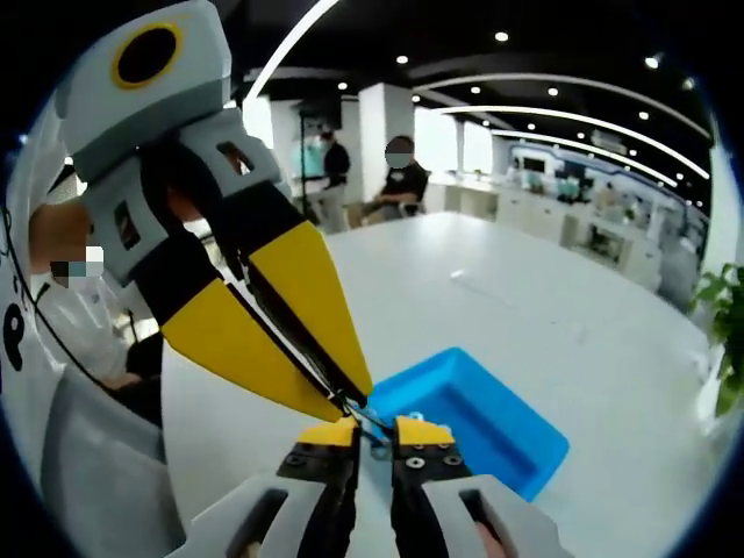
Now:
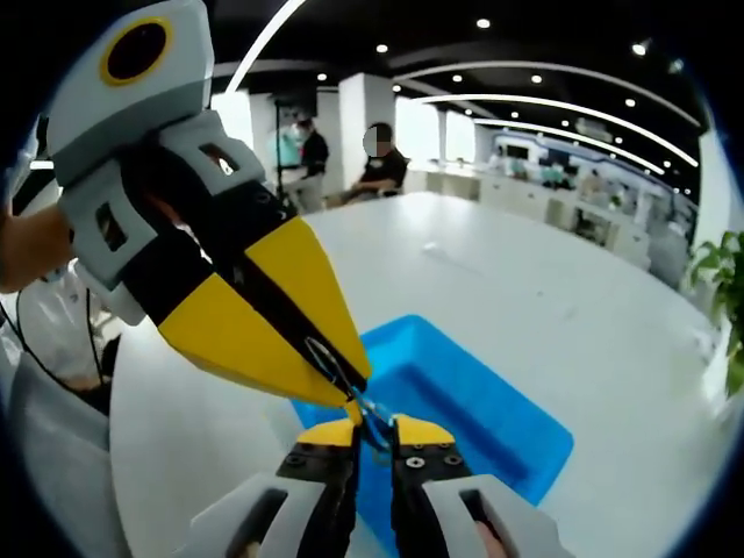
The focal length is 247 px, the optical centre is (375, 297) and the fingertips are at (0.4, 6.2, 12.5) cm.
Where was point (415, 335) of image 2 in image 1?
[456, 364]
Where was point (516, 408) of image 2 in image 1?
[528, 420]
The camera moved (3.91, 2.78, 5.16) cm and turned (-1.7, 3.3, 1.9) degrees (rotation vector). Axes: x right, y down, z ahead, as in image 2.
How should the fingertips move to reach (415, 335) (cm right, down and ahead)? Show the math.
Match in image 1: (456, 364)
Lens distortion: too large to triangulate
Estimated depth ≈ 20.8 cm
Right of the camera = (x - centre x) · depth / focal length = (415 - 375) · 20.8 / 247 = 3.4 cm
Down from the camera = (y - centre y) · depth / focal length = (335 - 297) · 20.8 / 247 = 3.2 cm
From the fingertips = (right, down, depth) - fingertips = (3.4, 3.2, 20.8) - (0.4, 6.2, 12.5) = (3.0, -3.0, 8.3) cm
Would the fingertips close on that exact spot? no
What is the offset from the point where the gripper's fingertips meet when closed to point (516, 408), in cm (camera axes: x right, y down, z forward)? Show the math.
Match in image 1: (528, 420)
Lens distortion: too large to triangulate
Estimated depth ≈ 13.2 cm
Right of the camera ≈ 9.4 cm
Down from the camera ≈ 7.3 cm
From the fingertips = (right, down, depth) - fingertips = (9.4, 7.3, 13.2) - (0.4, 6.2, 12.5) = (9.0, 1.1, 0.7) cm
Would the fingertips close on that exact spot? no
